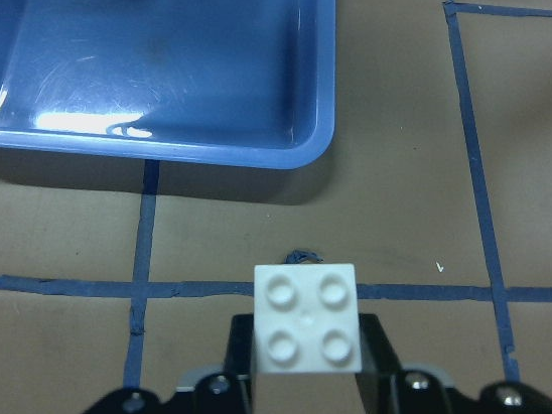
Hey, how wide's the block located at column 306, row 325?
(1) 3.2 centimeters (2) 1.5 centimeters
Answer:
1
